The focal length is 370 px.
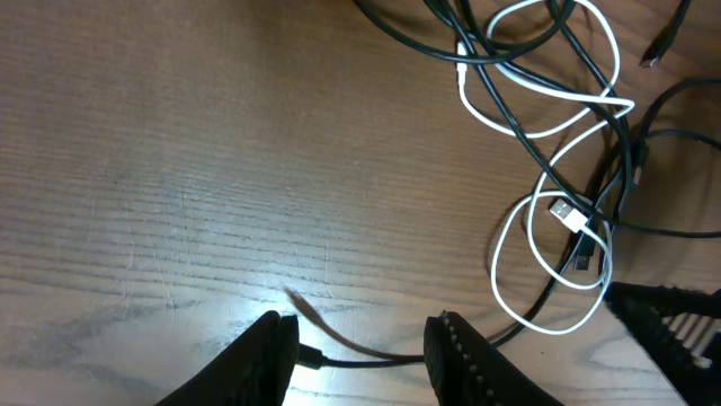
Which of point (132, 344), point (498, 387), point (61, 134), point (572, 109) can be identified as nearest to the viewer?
point (498, 387)

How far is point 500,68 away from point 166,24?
20.0cm

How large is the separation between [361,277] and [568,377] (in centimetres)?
22.4

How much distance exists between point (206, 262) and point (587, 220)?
275mm

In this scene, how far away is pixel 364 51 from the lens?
0.219 meters

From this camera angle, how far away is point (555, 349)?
0.312m

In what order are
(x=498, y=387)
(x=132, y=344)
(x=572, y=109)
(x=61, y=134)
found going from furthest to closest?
(x=572, y=109), (x=132, y=344), (x=61, y=134), (x=498, y=387)

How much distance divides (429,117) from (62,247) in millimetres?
230

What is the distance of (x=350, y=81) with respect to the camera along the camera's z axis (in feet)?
0.725

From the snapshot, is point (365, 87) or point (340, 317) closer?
point (365, 87)

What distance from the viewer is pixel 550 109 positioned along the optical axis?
0.259 m

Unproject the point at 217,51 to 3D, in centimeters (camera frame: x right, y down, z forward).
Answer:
(-8.0, -8.4, 20.0)

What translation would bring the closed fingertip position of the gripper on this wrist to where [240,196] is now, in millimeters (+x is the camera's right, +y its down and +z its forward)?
(-73, -38, 125)

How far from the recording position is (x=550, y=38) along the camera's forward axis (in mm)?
246

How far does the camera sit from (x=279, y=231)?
9.11 inches

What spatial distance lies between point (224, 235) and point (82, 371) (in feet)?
0.395

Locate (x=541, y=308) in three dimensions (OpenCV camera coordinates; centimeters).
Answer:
(14.6, 8.6, 29.8)

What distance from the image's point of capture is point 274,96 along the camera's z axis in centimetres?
21.3

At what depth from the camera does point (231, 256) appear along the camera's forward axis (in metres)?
0.227

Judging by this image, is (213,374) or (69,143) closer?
(213,374)

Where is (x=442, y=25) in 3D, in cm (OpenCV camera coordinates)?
(4.9, -11.1, 22.7)

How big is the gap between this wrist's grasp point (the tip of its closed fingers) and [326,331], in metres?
0.171

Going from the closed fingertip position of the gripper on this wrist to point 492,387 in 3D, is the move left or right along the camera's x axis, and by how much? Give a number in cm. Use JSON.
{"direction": "right", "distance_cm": 2.3}

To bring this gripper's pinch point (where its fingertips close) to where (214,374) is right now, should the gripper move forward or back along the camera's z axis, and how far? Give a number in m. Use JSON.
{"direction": "back", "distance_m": 0.032}

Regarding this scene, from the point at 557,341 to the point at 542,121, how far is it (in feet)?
0.616

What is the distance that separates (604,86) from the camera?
0.855 ft

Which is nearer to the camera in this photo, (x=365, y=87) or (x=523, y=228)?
(x=365, y=87)
